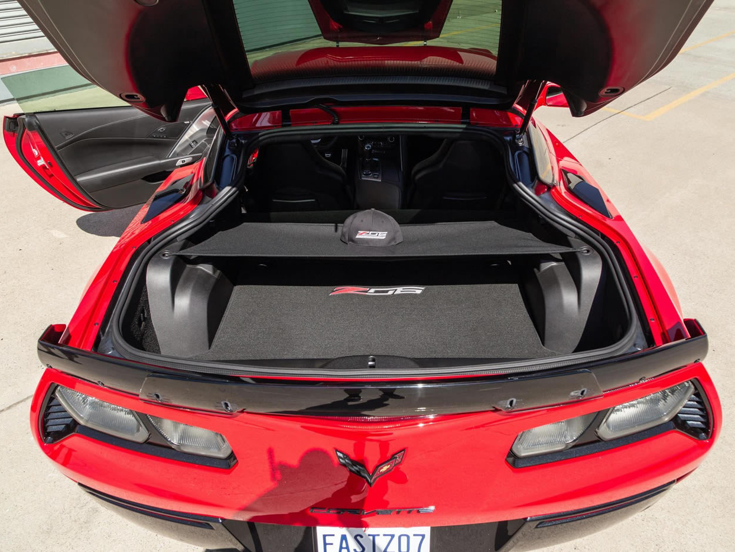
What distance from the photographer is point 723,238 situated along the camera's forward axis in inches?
133

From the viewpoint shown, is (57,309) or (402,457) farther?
(57,309)

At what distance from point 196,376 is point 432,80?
1.49 m

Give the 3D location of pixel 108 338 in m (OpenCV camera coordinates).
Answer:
(-0.78, 0.19, 1.47)

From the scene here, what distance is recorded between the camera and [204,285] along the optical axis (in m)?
2.02

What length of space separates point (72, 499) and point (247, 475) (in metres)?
1.21

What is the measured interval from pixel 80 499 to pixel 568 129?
533 centimetres

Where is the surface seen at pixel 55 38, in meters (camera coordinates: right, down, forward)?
(-0.89, -0.68, 1.40)

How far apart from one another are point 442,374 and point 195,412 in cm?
62

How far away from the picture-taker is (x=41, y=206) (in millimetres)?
4192

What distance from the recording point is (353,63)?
193 cm

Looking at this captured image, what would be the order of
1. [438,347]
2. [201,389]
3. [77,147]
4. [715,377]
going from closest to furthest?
[201,389] → [438,347] → [715,377] → [77,147]

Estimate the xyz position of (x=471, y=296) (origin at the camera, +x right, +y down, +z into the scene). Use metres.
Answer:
(0.47, 0.09, 2.18)

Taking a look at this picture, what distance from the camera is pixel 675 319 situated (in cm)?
139

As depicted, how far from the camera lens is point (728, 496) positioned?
1.87 m

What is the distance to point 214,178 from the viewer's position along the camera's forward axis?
2003mm

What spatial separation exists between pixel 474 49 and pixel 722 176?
139 inches

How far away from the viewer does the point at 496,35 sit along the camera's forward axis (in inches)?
69.7

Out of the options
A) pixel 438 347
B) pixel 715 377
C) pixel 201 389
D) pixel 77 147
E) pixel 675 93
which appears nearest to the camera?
pixel 201 389

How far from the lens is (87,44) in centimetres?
144

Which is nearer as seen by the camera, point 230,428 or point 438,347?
point 230,428

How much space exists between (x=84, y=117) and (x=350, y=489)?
9.49 ft

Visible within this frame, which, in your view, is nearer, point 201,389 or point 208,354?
point 201,389
